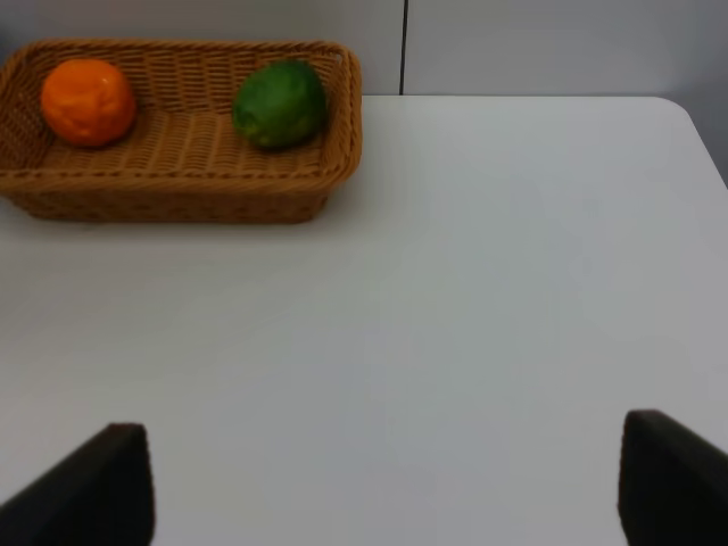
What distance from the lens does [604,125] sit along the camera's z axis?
68.9cm

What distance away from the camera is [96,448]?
4.20 inches

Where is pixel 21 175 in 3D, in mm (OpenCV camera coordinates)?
(-249, -75, 508)

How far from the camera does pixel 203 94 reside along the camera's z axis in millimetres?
664

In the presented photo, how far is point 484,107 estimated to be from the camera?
0.713 metres

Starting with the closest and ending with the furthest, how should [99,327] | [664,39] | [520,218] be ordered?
[99,327], [520,218], [664,39]

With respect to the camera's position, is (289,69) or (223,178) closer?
(223,178)

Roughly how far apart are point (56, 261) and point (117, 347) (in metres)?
0.111

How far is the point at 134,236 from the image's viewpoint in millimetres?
566

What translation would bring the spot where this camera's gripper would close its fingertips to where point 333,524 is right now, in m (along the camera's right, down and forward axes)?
(-0.020, 0.110, 0.273)

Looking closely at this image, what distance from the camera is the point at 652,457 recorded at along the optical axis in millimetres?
113

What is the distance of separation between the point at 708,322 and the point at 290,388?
1.002 feet

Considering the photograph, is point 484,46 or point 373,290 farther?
point 484,46

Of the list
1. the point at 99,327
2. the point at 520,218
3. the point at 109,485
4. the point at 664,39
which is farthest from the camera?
the point at 664,39

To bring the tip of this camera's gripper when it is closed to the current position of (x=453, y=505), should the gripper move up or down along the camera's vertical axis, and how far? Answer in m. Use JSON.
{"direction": "down", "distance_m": 0.102}

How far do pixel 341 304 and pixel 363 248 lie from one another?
0.064 meters

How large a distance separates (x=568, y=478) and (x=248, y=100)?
395 mm

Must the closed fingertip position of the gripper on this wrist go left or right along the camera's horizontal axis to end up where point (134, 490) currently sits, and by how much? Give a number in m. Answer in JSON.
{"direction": "left", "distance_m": 0.044}

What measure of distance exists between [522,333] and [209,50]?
1.260ft

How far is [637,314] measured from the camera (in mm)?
508

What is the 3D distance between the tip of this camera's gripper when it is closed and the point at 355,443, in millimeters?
319

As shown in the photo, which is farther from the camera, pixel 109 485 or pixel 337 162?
pixel 337 162

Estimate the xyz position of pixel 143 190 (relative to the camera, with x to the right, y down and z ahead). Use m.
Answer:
(-0.157, -0.063, 0.499)

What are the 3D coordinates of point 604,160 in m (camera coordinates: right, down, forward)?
(0.228, -0.109, 0.646)

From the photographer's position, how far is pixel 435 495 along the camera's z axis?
1.330 feet

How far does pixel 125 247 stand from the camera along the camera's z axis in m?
0.556

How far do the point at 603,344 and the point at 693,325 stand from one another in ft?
0.233
